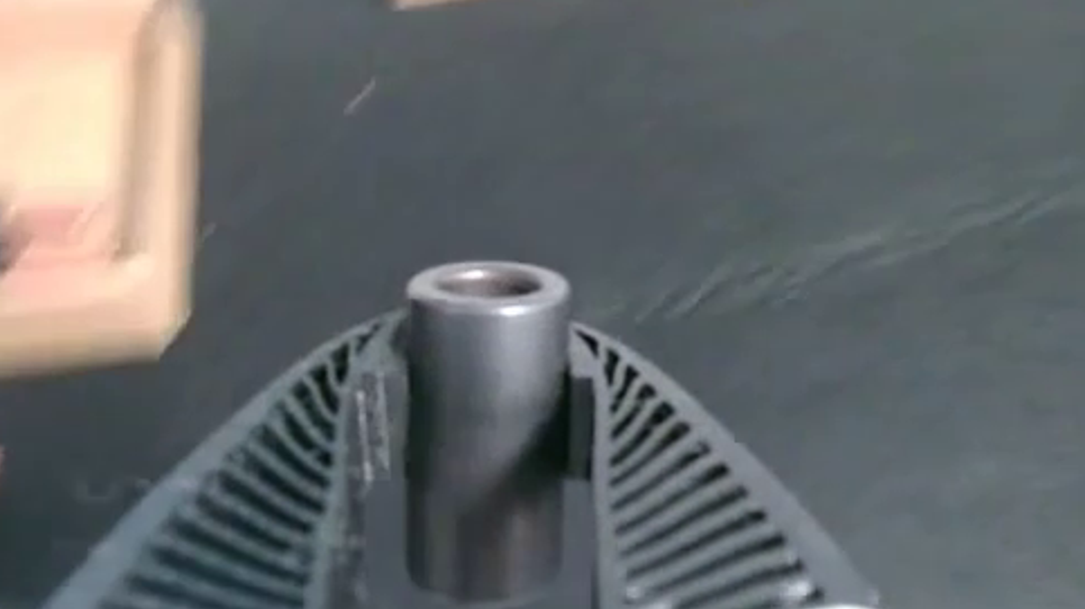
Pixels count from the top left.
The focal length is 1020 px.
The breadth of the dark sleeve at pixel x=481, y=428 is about 1.7 cm.
